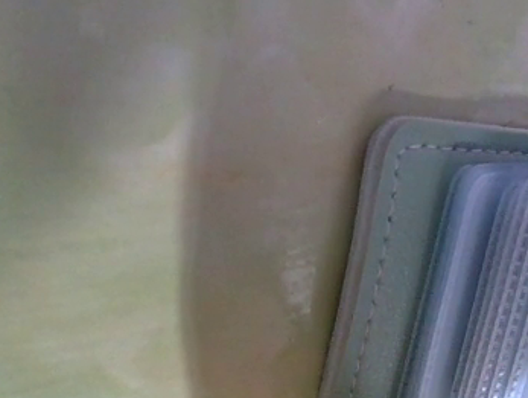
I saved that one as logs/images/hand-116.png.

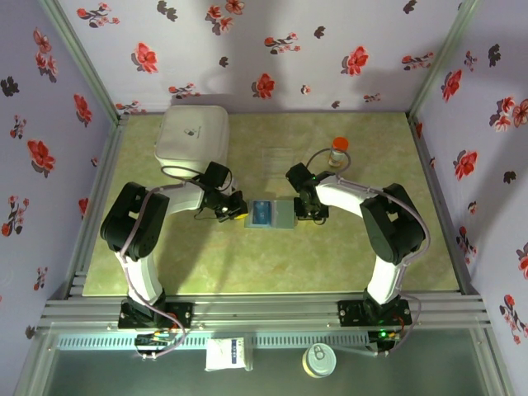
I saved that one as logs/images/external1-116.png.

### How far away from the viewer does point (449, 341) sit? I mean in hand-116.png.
8.8 centimeters

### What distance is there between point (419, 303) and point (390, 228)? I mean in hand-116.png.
1.5 centimeters

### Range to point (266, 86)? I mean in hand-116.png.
6.8 centimeters

